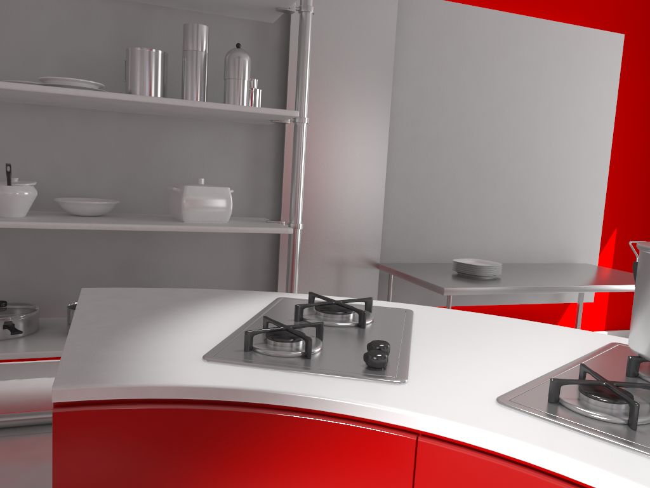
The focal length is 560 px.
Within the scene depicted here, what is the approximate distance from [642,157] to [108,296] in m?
4.30

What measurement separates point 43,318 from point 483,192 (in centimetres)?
255

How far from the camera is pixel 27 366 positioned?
9.82 feet

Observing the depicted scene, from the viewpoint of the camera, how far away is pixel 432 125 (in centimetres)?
331

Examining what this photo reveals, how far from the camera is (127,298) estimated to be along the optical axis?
118 centimetres

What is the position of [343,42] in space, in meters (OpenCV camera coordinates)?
(0.10, -1.07, 2.99)

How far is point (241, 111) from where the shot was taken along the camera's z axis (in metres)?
2.35

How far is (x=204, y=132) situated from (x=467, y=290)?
152 cm

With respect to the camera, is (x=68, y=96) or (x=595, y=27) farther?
(x=595, y=27)

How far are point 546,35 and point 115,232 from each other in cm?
281

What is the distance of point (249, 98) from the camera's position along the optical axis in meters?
2.46

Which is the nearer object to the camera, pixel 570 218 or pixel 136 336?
pixel 136 336

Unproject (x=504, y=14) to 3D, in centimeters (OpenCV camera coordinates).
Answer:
(108, -138, 338)

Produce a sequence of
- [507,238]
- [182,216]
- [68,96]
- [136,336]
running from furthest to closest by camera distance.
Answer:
[507,238]
[182,216]
[68,96]
[136,336]

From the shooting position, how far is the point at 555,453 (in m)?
0.60

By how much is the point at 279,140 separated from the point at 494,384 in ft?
7.83

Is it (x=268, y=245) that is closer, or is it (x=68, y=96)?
(x=68, y=96)

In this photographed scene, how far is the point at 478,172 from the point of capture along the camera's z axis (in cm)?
346

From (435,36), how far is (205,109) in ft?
5.16

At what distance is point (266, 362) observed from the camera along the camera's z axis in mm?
818

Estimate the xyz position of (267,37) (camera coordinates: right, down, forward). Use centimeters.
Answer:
(-30, -107, 292)

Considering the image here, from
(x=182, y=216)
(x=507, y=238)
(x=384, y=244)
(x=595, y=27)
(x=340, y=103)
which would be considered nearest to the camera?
(x=182, y=216)

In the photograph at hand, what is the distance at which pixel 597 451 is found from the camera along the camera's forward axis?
608 millimetres
